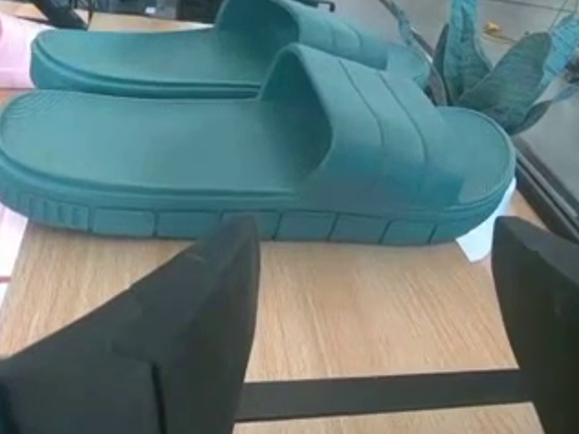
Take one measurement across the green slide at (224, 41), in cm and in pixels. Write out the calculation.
Physical size ≈ 19.1 cm
Opposite edges: (33, 49), (373, 36)
Size in the image = √((373 − 33)² + (49 − 36)²) = 340 px
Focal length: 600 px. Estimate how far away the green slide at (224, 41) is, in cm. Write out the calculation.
Distance = focal length × physical size ÷ size in the image = 600 × 19.1 ÷ 340 = 33.7 cm
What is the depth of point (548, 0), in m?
4.383
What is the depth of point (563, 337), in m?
0.080
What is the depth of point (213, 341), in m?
0.083
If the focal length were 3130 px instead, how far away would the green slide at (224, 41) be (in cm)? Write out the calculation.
Distance = focal length × physical size ÷ size in the image = 3130 × 19.1 ÷ 340 = 175.8 cm
